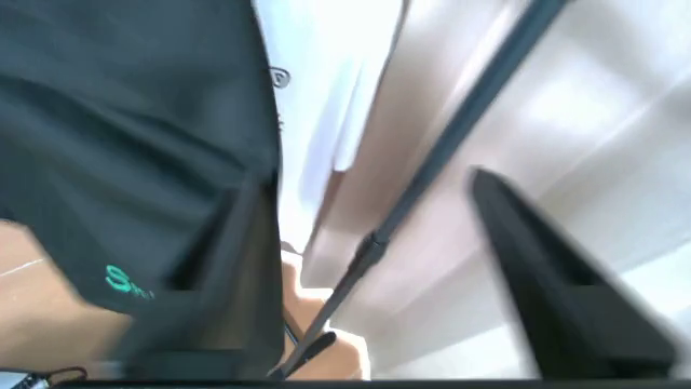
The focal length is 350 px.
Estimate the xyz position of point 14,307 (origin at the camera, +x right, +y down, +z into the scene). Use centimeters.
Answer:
(-89.7, 30.7, 92.8)

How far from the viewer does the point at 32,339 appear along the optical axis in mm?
898

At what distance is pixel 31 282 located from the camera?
38.33 inches

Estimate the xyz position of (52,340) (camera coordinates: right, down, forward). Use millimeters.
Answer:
(-778, 390, 909)

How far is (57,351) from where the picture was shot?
2.951ft

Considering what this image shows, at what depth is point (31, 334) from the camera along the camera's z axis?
905mm

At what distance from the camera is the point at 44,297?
0.963m

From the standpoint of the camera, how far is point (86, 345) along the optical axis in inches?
36.47

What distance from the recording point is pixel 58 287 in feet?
3.221

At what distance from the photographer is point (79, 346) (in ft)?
3.018

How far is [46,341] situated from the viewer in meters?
0.903

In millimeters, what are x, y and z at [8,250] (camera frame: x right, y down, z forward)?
(-984, 163, 999)
